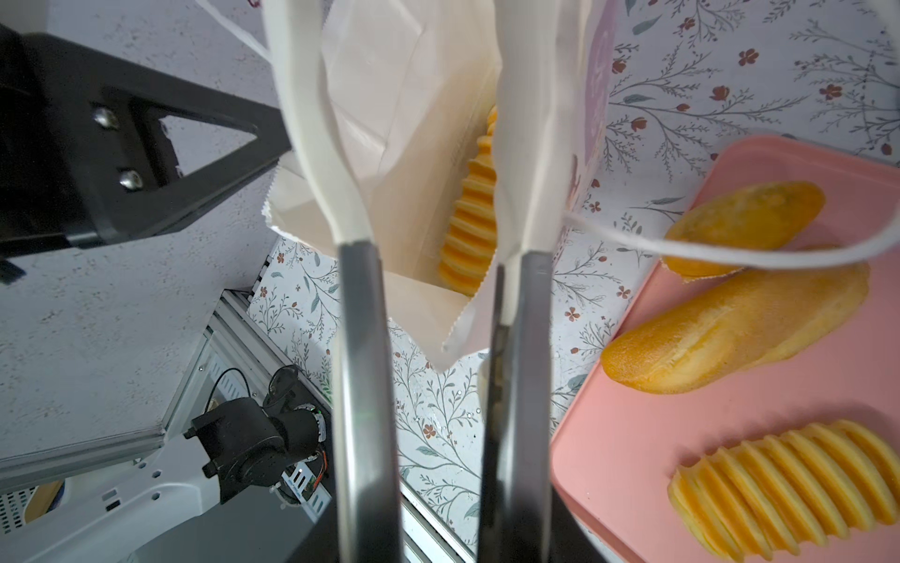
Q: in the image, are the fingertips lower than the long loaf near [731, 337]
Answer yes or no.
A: Yes.
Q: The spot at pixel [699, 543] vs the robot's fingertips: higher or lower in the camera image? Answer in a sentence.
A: In the camera image, the spot at pixel [699, 543] appears lower than the robot's fingertips.
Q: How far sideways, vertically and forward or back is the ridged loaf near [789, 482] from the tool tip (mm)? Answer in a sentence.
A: Head 258 mm to the right, 149 mm down and 80 mm forward.
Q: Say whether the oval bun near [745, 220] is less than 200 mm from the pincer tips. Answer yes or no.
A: No
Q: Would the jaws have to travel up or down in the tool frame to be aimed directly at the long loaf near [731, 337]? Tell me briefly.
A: You'd move down.
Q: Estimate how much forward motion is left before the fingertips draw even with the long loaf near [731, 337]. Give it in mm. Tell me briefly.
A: Approximately 135 mm.
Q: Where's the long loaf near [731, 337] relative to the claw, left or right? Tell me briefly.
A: Right, judging by the image.
